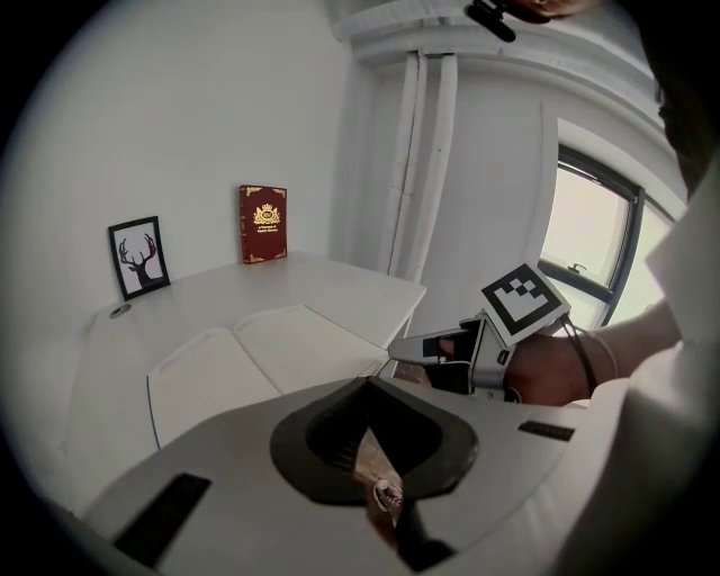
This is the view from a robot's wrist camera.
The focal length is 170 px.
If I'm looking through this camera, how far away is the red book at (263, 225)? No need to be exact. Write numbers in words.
fifty-four centimetres
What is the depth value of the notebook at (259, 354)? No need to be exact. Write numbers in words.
twenty-one centimetres
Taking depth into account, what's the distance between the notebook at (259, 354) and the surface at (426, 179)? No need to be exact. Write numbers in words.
ninety centimetres
